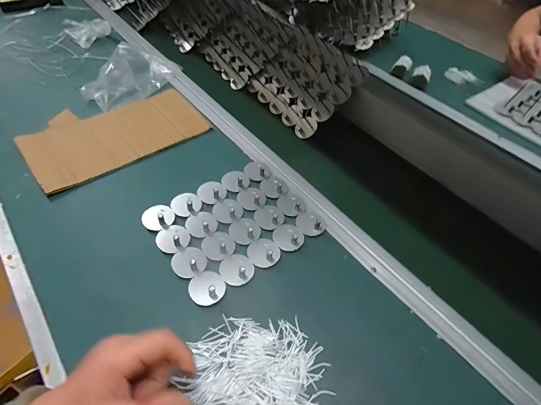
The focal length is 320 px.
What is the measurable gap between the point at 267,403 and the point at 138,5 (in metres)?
1.058

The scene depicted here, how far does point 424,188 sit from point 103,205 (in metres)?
0.533

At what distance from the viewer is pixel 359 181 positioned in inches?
23.35

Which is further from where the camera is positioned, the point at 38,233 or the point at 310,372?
the point at 38,233

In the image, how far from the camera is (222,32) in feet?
2.629

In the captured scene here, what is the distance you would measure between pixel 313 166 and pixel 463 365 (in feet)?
1.285

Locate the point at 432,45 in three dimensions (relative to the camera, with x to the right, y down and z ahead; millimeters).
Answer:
(479, -465, 947)

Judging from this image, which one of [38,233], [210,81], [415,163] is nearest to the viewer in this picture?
[38,233]

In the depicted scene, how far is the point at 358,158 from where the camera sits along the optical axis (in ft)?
1.960

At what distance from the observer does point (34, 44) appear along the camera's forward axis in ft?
2.574

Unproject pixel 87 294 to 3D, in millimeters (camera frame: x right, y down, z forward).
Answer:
(-284, 143, 499)

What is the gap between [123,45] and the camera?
29.34 inches

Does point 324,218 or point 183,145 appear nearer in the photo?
point 324,218

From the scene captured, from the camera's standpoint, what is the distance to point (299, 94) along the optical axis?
66.6 centimetres

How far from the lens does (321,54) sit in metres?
0.662

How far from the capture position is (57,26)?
2.708 ft

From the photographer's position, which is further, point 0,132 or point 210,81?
point 210,81

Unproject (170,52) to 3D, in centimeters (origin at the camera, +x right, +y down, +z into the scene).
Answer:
(-26.4, -39.8, 84.8)

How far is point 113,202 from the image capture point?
0.521 meters

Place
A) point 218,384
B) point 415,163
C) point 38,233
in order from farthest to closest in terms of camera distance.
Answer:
point 415,163 > point 38,233 > point 218,384

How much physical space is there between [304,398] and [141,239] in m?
0.343

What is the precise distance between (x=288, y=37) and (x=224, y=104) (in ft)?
0.667

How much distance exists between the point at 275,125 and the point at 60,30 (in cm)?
62.9
